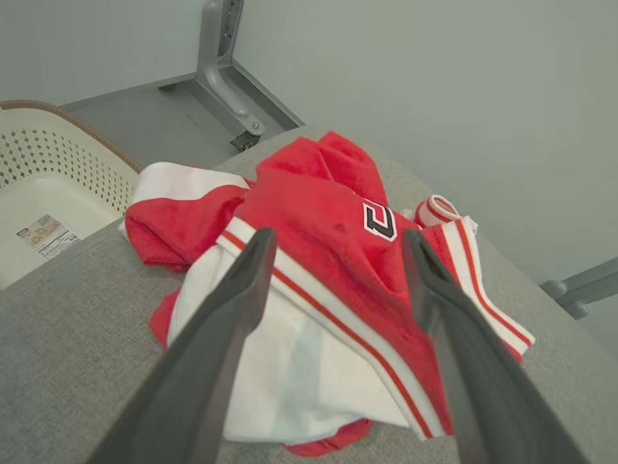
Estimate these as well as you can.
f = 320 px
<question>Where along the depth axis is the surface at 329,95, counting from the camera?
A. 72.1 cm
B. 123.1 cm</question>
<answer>A. 72.1 cm</answer>
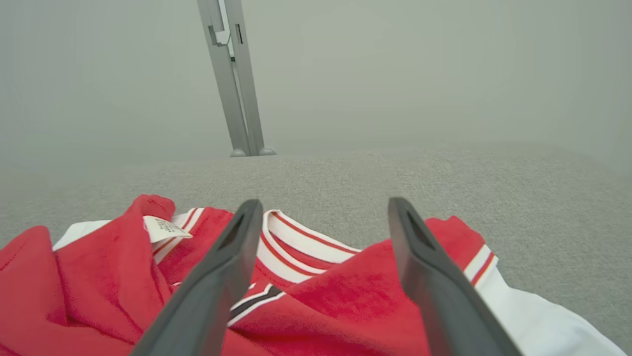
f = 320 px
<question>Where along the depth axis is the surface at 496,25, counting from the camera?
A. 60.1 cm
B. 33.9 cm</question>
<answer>A. 60.1 cm</answer>
